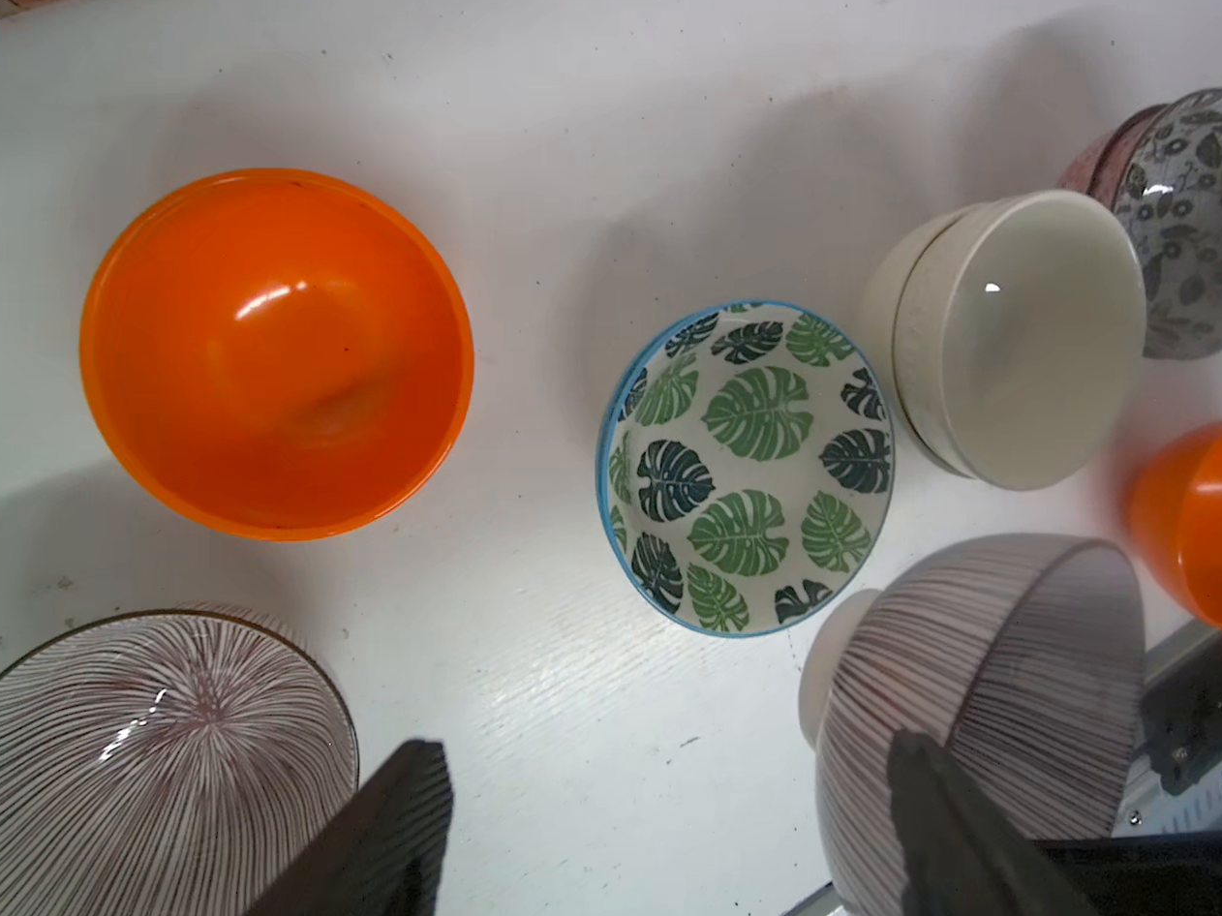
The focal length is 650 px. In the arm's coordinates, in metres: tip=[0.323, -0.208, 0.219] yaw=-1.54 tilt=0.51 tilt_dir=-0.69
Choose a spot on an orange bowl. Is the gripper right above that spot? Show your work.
Orange bowl: at (273, 347)
Going straight down, the gripper lands at: (508, 477)
Gap right in the image ≈ -0.086 m
Gap up in the image ≈ 0.055 m
Image right, in the arm's axes = (cos(yaw), sin(yaw)) = (cos(-1.54), sin(-1.54)) = (0.031, -1.000)
Image up, in the arm's axes = (-sin(yaw), cos(yaw)) = (1.000, 0.031)
Move = gap right × image right + gap up × image up = -0.086 × (0.031, -1.000) + 0.055 × (1.000, 0.031) = (0.052, 0.088) m
Goal = tip + move = (0.323, -0.208) + (0.052, 0.088) = (0.375, -0.120) m
Length of the move = √(0.052² + 0.088²) = 0.102 m
Lined up (within 0.02 m)? 0.102 ≥ 0.02, so no
